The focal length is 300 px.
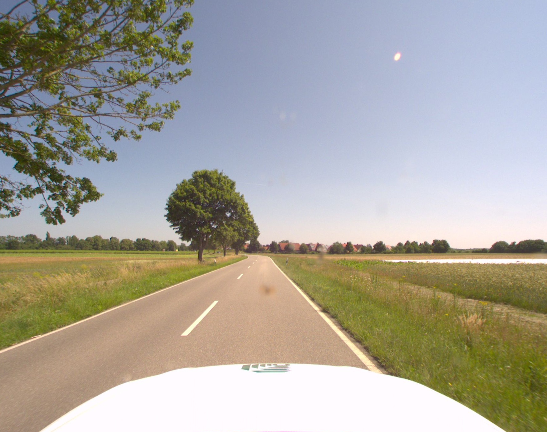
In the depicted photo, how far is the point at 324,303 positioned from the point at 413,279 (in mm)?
11042

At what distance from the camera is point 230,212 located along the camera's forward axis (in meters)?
37.4

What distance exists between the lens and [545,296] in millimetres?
9175

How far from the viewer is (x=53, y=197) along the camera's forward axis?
32.5 feet

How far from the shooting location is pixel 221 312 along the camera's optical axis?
7.43m

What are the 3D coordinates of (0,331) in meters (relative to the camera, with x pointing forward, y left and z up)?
(5.17, 5.12, -2.11)

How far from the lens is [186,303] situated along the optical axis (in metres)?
8.90

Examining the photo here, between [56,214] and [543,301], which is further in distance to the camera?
[56,214]

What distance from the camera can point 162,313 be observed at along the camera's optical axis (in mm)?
7366

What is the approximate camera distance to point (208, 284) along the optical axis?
14.2 m

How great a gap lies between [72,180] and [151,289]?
16.0ft

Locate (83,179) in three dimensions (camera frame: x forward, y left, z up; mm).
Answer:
(10698, 6856, 1283)

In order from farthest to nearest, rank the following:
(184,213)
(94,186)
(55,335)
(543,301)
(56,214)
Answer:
(184,213), (94,186), (56,214), (543,301), (55,335)

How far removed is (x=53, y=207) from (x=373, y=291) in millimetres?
11407

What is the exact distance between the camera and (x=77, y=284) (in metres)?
10.5

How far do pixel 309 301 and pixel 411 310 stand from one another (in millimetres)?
3011

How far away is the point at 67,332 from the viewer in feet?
18.7

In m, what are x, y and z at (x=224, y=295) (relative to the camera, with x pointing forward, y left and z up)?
(10.39, 1.77, -2.83)

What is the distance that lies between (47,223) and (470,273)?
17364 millimetres

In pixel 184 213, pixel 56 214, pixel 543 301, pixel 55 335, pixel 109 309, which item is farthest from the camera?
pixel 184 213

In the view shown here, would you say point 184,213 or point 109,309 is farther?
point 184,213

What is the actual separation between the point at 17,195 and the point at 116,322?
19.8 feet
